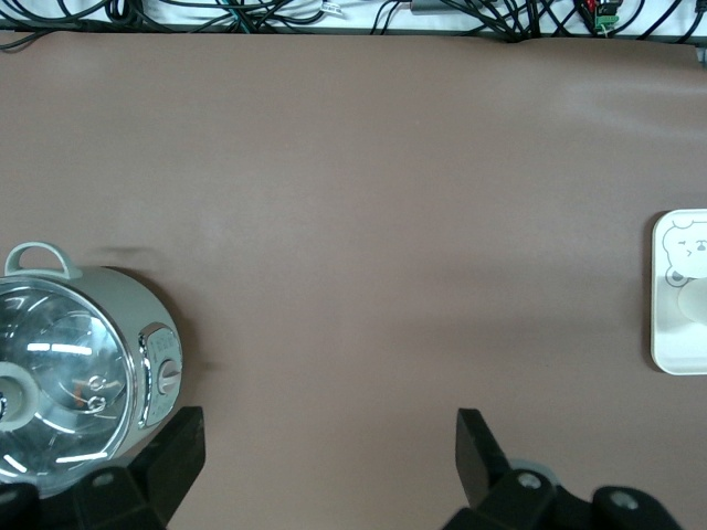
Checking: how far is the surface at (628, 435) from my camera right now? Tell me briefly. 23 in, roughly.
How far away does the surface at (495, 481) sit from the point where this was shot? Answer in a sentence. The surface at (495, 481) sits about 4 in away.
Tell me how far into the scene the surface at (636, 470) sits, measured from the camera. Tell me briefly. 23 in, roughly.
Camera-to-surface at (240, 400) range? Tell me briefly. 23 in, roughly.
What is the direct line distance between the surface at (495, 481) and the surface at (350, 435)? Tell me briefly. 20 in or so.
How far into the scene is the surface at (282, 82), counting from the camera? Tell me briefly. Approximately 23 in.
